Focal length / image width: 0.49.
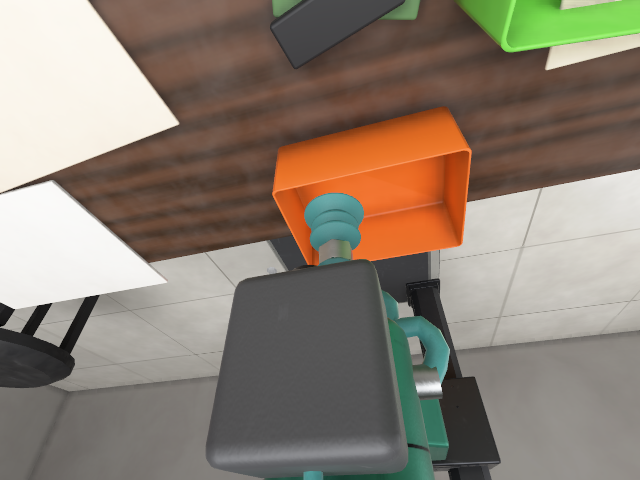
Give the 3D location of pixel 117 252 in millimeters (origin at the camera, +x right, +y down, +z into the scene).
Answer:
(-402, 25, 640)

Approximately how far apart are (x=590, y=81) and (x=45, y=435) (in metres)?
3.509

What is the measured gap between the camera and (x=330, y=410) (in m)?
0.050

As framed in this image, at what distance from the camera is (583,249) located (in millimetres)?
1272

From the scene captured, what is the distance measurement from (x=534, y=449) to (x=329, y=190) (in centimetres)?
191.9

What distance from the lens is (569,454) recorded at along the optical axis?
1590mm

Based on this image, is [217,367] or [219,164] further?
[217,367]

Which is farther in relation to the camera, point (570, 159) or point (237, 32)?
point (570, 159)

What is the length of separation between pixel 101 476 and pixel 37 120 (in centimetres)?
263.3

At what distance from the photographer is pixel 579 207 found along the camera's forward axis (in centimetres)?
109.7

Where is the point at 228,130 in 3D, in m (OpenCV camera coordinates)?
(-0.128, -0.153, 0.450)

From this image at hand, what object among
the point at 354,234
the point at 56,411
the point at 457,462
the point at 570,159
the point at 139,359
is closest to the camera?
the point at 354,234

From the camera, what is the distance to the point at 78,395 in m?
2.568

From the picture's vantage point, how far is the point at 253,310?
0.065 m

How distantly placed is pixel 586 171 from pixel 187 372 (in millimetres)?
2488

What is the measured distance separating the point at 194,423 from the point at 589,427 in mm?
2298

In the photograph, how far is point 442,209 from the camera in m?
0.542

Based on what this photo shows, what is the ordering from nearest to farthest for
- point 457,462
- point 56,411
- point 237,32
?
point 237,32 → point 457,462 → point 56,411

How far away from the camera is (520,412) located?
1.747 metres

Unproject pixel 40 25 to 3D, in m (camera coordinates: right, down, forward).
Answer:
(-0.301, -0.231, 0.347)

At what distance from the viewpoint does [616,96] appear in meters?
0.418

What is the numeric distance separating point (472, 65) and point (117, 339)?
2156 mm

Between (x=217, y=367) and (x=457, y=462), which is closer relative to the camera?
(x=457, y=462)
